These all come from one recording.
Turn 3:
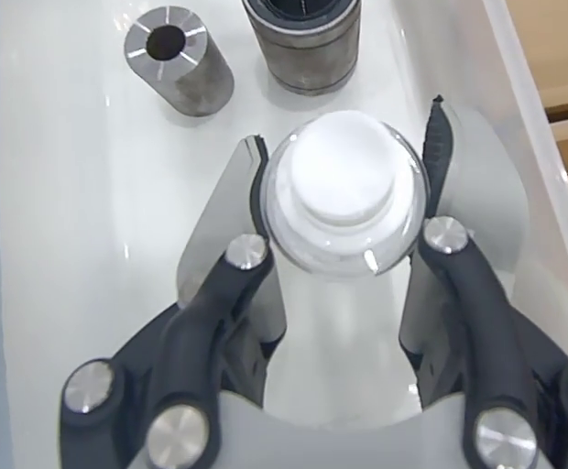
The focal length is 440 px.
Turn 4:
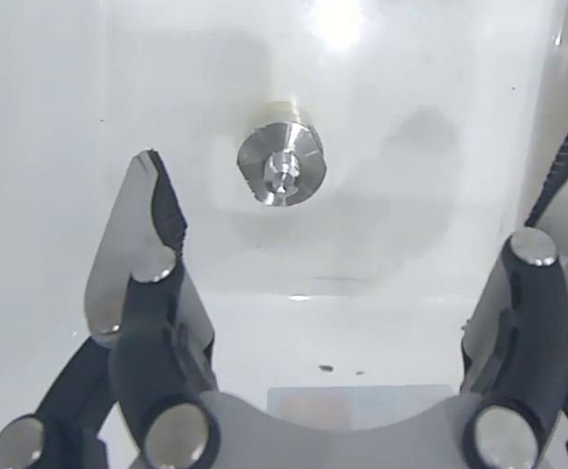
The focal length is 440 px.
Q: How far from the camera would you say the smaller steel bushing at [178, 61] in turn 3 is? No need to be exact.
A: 20 centimetres
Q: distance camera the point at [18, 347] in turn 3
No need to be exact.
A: 18 centimetres
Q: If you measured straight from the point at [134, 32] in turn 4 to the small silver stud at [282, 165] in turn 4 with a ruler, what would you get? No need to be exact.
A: 8 centimetres
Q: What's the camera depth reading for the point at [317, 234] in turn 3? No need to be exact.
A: 10 centimetres
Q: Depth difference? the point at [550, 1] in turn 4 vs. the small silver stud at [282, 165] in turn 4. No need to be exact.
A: 2 centimetres
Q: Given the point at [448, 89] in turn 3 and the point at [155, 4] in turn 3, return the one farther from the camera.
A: The point at [155, 4] in turn 3
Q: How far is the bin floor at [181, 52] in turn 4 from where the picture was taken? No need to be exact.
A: 15 centimetres
